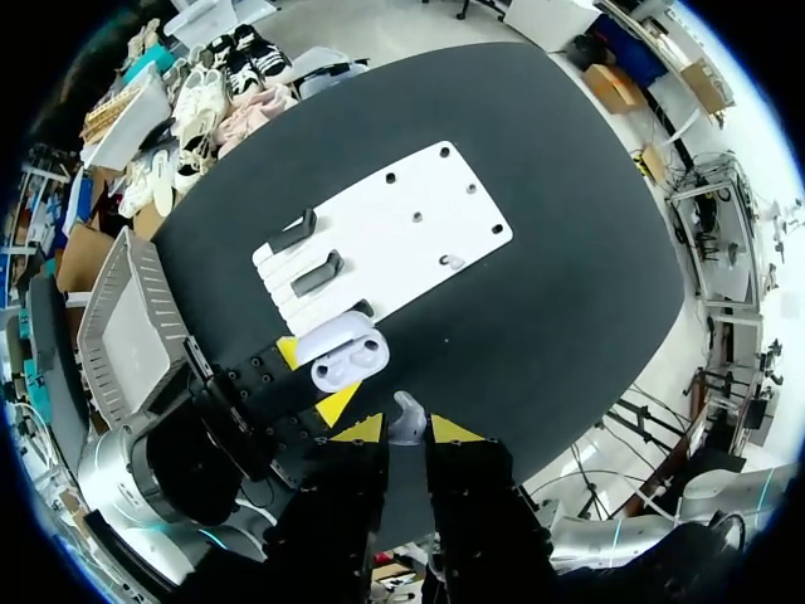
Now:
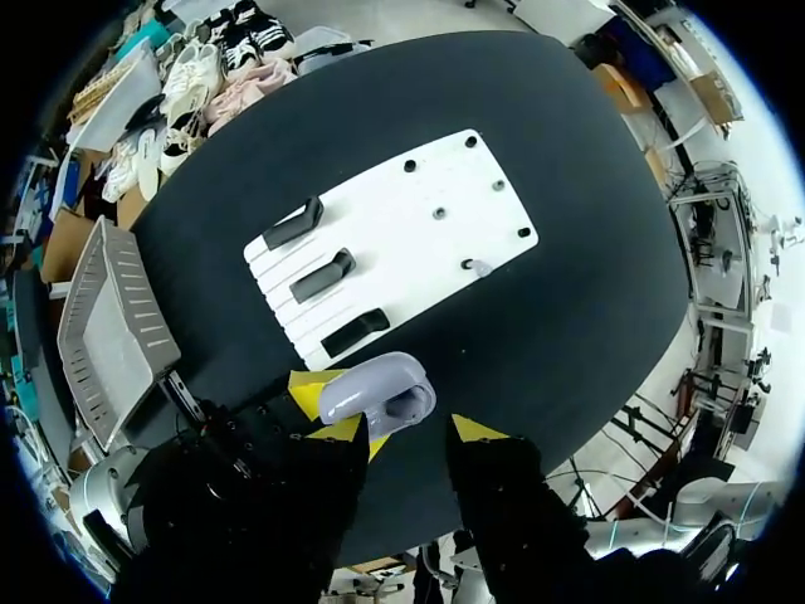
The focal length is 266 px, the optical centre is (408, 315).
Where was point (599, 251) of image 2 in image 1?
[577, 243]
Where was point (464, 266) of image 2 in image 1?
[441, 261]
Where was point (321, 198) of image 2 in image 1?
[315, 209]
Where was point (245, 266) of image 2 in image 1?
[254, 269]
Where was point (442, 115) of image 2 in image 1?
[419, 130]
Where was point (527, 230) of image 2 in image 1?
[500, 227]
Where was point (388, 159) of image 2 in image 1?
[372, 172]
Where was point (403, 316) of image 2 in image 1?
[387, 308]
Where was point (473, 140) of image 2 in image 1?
[446, 150]
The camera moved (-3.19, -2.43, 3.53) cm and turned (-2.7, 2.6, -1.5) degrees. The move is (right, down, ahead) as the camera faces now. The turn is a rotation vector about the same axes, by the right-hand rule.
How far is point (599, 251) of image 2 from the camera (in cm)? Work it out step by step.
Same point in image 1: (577, 243)
Lens distortion: too large to triangulate
Depth by eye ≈ 29.9 cm
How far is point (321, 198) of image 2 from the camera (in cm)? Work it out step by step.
Same point in image 1: (315, 209)
Lens distortion: too large to triangulate
Depth by eye ≈ 24.6 cm
